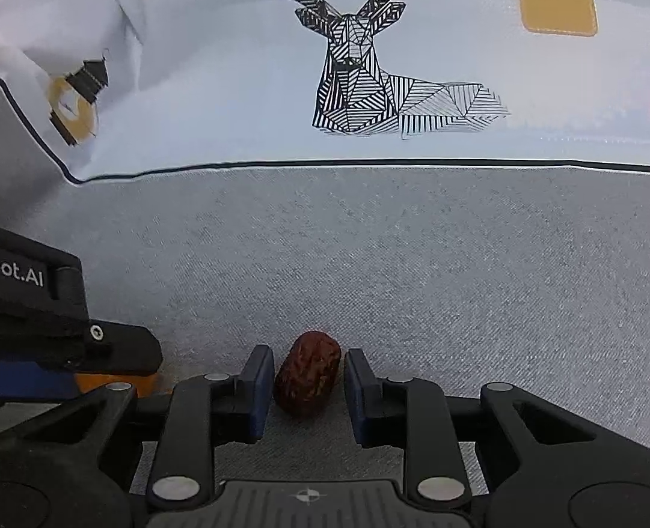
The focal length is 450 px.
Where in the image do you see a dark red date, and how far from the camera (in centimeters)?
(306, 380), 15.6 centimeters

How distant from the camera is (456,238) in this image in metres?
0.203

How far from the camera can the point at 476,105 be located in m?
0.261

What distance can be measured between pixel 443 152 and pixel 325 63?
120 mm

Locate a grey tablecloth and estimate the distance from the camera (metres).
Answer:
(495, 271), 0.188 metres

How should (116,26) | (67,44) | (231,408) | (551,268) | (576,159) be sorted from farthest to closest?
(116,26)
(67,44)
(576,159)
(551,268)
(231,408)

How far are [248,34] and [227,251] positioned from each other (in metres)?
0.187

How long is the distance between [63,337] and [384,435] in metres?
0.085

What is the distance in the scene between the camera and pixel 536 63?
0.262 m

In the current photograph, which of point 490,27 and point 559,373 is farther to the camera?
point 490,27

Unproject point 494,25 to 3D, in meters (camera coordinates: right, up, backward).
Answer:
(0.121, 0.167, -0.268)

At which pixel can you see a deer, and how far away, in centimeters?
(362, 42), 29.2 centimeters

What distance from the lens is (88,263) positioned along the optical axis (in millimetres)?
234

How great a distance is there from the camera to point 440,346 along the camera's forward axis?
6.77 inches

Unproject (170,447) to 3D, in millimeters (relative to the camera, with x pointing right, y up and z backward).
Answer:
(-26, -31, -68)

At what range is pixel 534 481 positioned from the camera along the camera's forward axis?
0.057m

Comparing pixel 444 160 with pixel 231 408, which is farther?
pixel 444 160

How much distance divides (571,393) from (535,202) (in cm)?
10.0

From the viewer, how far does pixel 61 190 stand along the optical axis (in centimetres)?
27.8

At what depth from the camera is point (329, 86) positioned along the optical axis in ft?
0.960
